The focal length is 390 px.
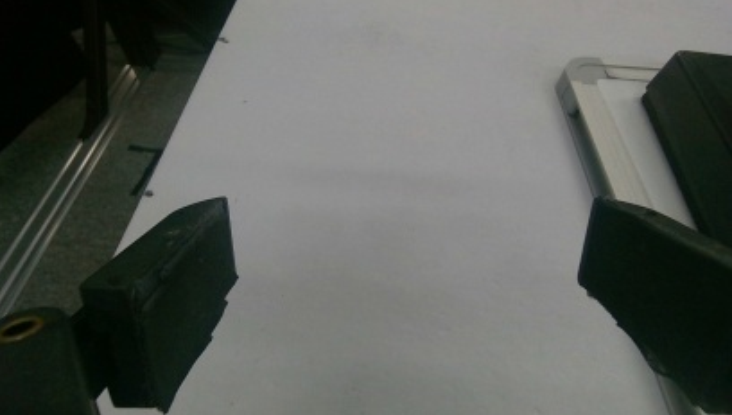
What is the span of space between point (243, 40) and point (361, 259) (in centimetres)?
17.2

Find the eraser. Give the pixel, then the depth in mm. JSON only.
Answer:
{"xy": [702, 128], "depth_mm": 173}

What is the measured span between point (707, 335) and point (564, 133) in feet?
0.54

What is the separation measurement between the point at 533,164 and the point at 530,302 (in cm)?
7.7

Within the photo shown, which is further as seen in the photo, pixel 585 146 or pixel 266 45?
pixel 266 45

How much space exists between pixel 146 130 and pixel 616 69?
1020 mm

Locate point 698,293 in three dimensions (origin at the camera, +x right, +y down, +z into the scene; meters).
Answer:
(0.061, 0.016, 0.071)

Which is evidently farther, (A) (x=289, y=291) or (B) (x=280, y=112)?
(B) (x=280, y=112)

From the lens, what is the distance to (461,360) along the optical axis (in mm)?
139

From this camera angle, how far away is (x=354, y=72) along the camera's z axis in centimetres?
23.4

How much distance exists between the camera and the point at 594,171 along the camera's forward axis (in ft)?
0.63

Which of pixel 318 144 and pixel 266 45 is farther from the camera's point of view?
pixel 266 45

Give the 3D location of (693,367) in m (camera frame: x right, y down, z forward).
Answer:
(0.061, 0.030, 0.072)

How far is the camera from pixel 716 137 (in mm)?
167

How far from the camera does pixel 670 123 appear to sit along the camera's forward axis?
0.19m

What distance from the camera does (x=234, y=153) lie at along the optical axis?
191mm

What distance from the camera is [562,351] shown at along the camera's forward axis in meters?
0.14

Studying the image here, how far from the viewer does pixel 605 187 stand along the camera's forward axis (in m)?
0.18
